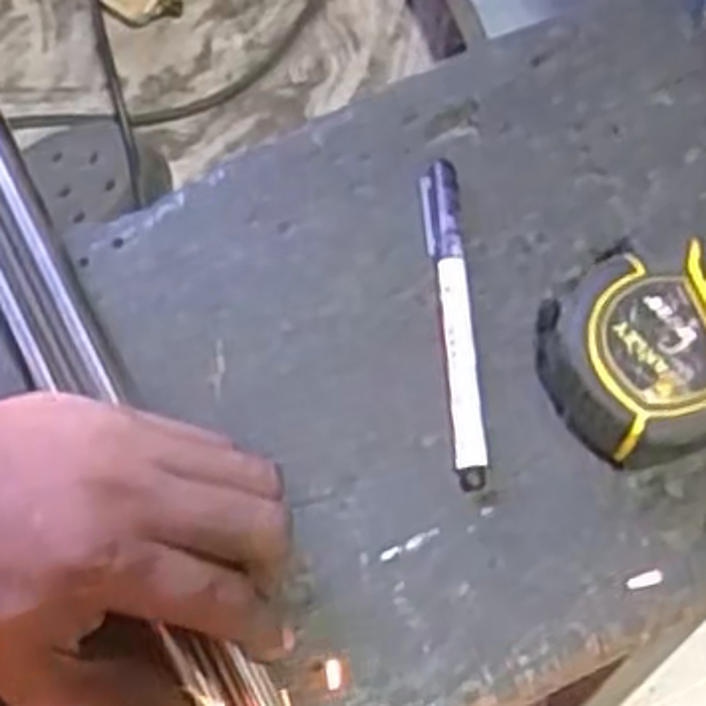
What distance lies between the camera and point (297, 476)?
0.484 meters

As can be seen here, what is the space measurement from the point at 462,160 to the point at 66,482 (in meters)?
0.222

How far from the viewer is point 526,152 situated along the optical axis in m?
0.541

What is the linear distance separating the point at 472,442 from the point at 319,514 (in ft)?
0.214

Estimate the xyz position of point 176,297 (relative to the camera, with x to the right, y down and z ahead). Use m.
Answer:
(-0.071, -0.022, 0.506)

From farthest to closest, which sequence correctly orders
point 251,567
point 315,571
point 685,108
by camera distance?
point 685,108, point 315,571, point 251,567

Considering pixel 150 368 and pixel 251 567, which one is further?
pixel 150 368

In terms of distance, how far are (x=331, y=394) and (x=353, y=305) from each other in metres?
0.039

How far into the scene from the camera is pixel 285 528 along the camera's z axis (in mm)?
420

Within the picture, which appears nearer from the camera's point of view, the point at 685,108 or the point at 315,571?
the point at 315,571

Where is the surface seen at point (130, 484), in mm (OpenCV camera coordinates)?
(-73, 43, 409)

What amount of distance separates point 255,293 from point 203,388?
4.4cm

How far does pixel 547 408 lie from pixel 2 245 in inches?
8.63

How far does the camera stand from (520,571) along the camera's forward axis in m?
0.474

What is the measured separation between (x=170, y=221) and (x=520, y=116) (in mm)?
152

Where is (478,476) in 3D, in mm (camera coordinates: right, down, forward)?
(48, 47, 483)

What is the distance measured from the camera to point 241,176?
1.719ft

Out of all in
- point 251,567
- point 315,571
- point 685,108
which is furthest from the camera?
point 685,108

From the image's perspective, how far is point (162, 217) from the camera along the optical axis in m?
0.519

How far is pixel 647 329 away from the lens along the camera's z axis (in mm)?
467

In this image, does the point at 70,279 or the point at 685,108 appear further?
the point at 685,108

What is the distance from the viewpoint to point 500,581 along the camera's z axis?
472 mm

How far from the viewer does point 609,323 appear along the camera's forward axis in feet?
1.537
